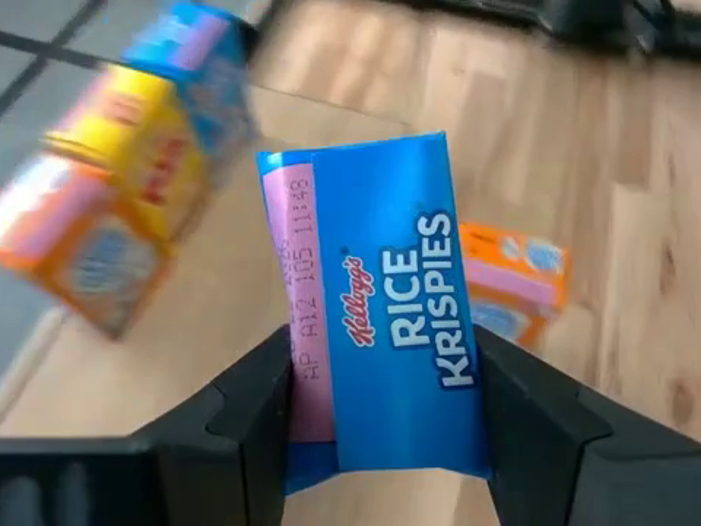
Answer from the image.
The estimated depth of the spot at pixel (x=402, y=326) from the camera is 8.9cm.
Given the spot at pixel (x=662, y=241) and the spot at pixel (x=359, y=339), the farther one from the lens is the spot at pixel (x=662, y=241).
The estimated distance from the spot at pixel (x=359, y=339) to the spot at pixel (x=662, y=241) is 45.1cm.
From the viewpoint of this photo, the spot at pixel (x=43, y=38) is 179.3cm away.
